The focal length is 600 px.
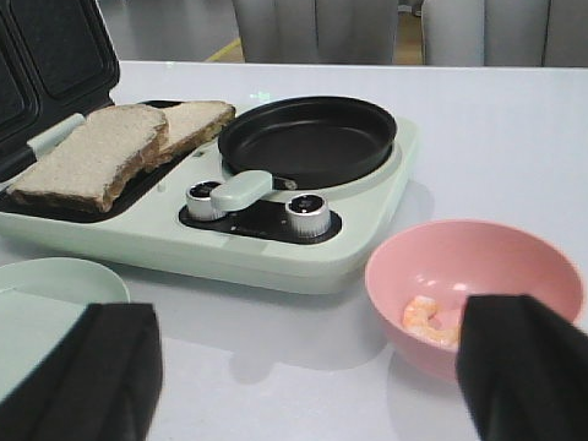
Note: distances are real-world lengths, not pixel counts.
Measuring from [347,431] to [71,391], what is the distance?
0.309 metres

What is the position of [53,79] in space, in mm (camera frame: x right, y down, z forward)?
(-249, -147, 621)

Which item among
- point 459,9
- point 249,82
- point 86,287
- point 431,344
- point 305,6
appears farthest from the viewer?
point 305,6

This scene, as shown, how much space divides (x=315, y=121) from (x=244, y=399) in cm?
30.7

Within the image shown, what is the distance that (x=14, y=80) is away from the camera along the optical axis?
58.1 cm

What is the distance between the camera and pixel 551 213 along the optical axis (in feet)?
1.772

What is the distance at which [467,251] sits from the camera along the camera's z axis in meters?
0.435

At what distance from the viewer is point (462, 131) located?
2.286 feet

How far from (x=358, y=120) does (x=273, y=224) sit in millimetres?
187

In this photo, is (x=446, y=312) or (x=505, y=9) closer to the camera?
(x=446, y=312)

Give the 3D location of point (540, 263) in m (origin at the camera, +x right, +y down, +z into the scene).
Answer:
(0.165, 0.029, 0.409)

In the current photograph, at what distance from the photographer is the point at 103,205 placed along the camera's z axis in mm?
489

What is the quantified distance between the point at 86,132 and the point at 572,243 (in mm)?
446

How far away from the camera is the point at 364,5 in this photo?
66.43 inches

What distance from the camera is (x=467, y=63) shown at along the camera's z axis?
1256mm

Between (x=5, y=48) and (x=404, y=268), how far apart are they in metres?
0.427

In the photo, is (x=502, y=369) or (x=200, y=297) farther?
(x=200, y=297)

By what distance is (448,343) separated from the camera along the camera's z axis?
15.93 inches

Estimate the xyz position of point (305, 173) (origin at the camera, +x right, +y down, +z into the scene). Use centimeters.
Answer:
(0.9, -3.8, 48.3)

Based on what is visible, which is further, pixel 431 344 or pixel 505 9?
pixel 505 9

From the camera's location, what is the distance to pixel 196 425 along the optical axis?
1.271 ft

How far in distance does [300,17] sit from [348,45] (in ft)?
0.547

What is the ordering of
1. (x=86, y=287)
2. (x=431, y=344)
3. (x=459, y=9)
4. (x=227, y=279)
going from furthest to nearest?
(x=459, y=9)
(x=86, y=287)
(x=227, y=279)
(x=431, y=344)
